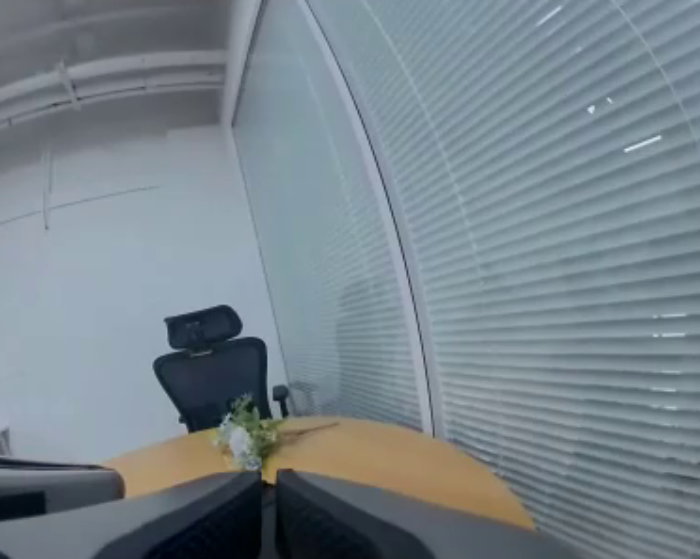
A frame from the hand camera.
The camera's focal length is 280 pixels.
What's the z-distance of the spot at pixel (78, 181) from the camera?
approx. 55.3 in
Looking at this photo, what's the depth of the spot at pixel (21, 241)?
approx. 44.0 in
Which one's further back, the spot at pixel (302, 381) or the spot at pixel (198, 319)?
the spot at pixel (302, 381)
which one closer to camera, the spot at pixel (53, 356) or the spot at pixel (294, 522)?
the spot at pixel (294, 522)
Estimate how far the spot at pixel (78, 181) lies from the spot at pixel (302, 381) in the physical scene.
approx. 81.0 in
Tell me how far it is between the spot at pixel (198, 319) and the spot at pixel (21, 241).
approx. 62.3 in
